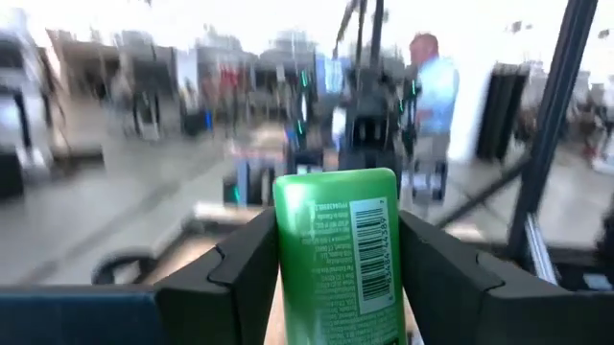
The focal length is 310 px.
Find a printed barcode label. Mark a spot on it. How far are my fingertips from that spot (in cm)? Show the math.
Where the fingertips would meet: pixel (337, 229), depth ≈ 11.0 cm
Printed barcode label: pixel (374, 256), depth ≈ 8.8 cm
Forward = object depth - fingertip depth = 8.8 - 11.0 = -2.2 cm
Right of the fingertips ≈ 0.9 cm
Down from the fingertips ≈ 0.4 cm
Distance = √(forward² + right² + down²) = √((-2.2)² + 0.9² + 0.4²) = 2.4 cm
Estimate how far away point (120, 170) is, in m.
4.014
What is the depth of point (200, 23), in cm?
435.2
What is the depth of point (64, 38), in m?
4.090
